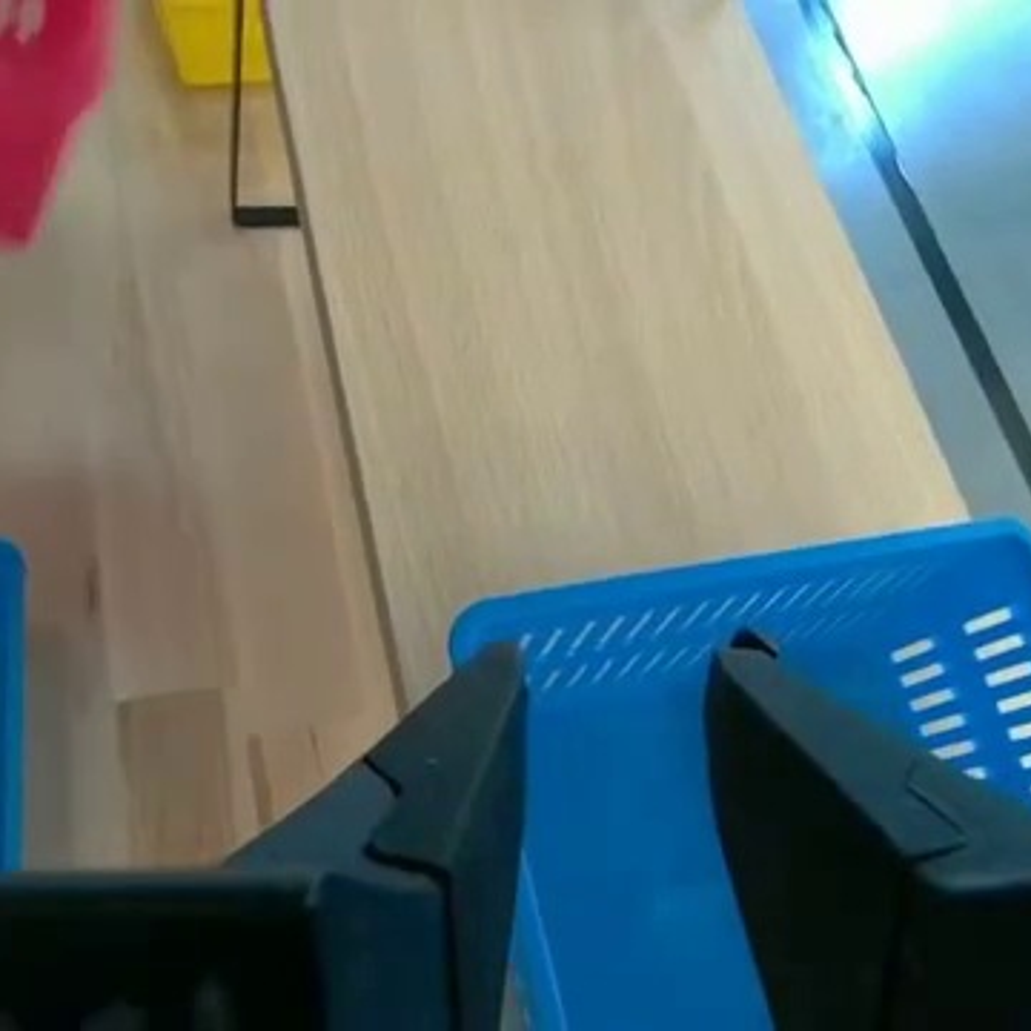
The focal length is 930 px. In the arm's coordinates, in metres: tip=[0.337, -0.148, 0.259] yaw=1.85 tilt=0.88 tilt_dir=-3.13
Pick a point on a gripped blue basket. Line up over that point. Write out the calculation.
Gripped blue basket: pixel (920, 620)
Spot straight below the gripper: (332, 898)
Error right in the image ~ 0.129 m
Error up in the image ~ 0.059 m
Image right, in the arm's axes = (cos(yaw), sin(yaw)) = (cos(1.85), sin(1.85)) = (-0.276, 0.961)
Image up, in the arm's axes = (-sin(yaw), cos(yaw)) = (-0.961, -0.276)
Move = error right * image right + error up * image up = 0.129 * (-0.276, 0.961) + 0.059 * (-0.961, -0.276) = (-0.092, 0.108) m
Goal = tip + move = (0.337, -0.148) + (-0.092, 0.108) = (0.245, -0.040) m
Length of the move = sqrt((-0.092)**2 + 0.108**2) = 0.142 m
Lined up before the move (within 0.02 m)? 0.142 >= 0.02, so no
